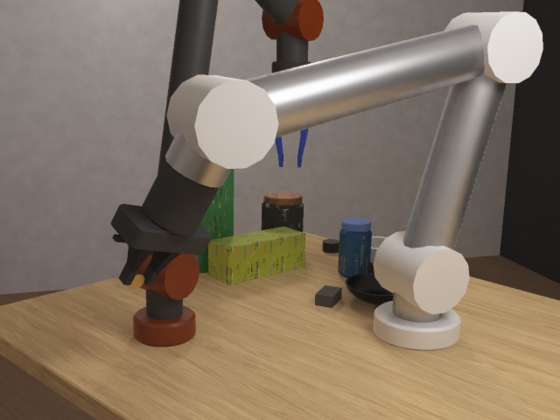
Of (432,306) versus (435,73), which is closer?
(435,73)

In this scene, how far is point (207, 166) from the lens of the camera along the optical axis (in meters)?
0.850

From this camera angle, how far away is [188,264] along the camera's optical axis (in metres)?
1.079

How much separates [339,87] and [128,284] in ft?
1.166

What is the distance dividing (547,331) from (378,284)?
0.300 m

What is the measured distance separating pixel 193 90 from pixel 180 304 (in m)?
0.377

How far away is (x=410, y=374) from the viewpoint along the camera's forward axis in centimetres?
101.1

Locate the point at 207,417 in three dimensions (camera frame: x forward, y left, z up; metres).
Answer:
(0.883, 0.086, -0.246)

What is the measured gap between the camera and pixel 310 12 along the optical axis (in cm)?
121.4

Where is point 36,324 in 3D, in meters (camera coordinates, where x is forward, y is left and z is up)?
(1.150, 0.377, -0.176)

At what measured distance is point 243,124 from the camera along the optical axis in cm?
82.5

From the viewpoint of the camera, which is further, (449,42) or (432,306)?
(432,306)

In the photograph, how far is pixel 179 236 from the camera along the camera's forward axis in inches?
35.26

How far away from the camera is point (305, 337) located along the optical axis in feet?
3.692

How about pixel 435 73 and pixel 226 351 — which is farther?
pixel 226 351

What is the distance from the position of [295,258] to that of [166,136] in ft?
1.547

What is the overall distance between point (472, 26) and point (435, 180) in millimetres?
222

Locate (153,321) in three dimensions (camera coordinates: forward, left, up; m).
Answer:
(1.079, 0.183, -0.162)

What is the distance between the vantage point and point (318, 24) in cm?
123.8

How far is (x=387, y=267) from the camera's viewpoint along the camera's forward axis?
43.93 inches

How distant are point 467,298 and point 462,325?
0.130m
